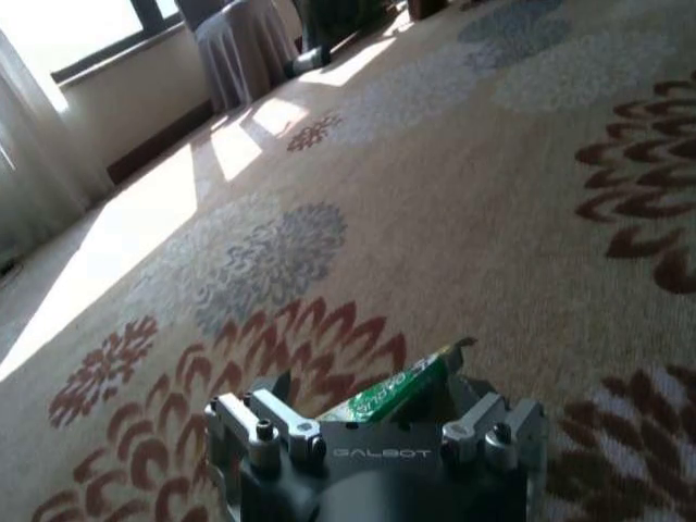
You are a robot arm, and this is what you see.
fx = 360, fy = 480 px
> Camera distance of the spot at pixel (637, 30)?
763 millimeters
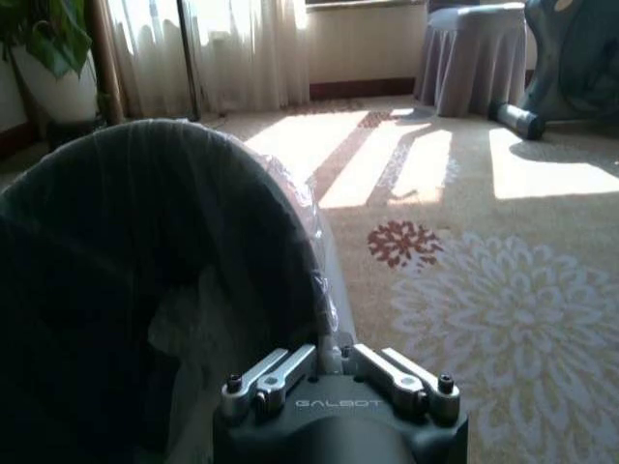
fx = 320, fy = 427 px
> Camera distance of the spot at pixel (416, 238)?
918 millimeters
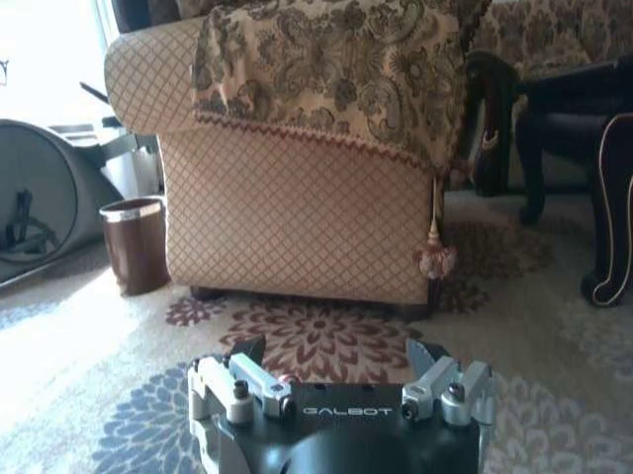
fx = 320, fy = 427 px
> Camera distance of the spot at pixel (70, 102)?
2339 millimeters
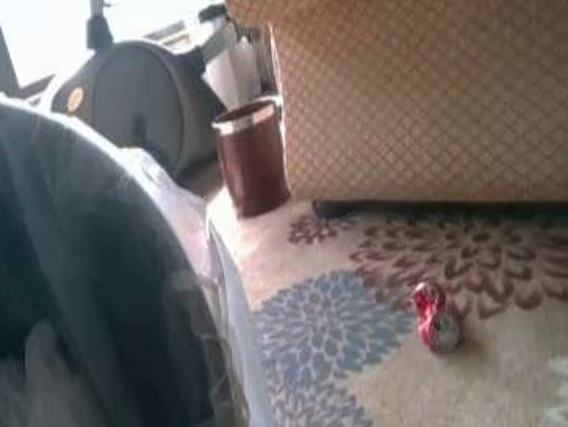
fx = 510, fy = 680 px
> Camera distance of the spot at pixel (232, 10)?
1302 millimeters
